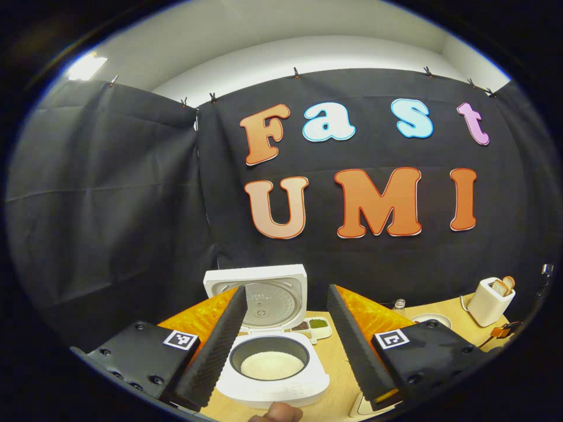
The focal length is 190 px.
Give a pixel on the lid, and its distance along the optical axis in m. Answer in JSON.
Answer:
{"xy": [261, 296], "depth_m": 0.401}

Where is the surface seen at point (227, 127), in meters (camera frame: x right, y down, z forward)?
(-0.313, -0.551, 0.959)

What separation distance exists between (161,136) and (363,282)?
1296mm

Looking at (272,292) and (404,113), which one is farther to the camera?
(404,113)

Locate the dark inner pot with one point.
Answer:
(271,363)

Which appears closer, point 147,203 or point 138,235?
point 138,235

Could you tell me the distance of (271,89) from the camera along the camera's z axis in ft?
2.718

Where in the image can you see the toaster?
(489, 302)

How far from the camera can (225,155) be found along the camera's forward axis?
97.4cm

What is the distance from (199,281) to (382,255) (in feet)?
3.034

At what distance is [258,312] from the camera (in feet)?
1.367

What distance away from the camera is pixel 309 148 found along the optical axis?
2.510 ft

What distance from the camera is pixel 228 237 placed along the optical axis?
1.038m

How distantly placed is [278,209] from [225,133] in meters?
0.599

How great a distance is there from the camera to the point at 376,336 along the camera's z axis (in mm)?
61

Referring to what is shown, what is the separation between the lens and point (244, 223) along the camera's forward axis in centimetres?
97.3

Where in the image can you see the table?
(341, 375)

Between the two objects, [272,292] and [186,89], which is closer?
[272,292]

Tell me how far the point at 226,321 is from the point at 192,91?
65.16 inches

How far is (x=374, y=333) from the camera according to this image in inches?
2.66

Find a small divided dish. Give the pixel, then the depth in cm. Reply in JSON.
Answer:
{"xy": [317, 326], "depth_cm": 60.7}

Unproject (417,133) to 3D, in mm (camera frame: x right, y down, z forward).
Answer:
(550, -359, 553)
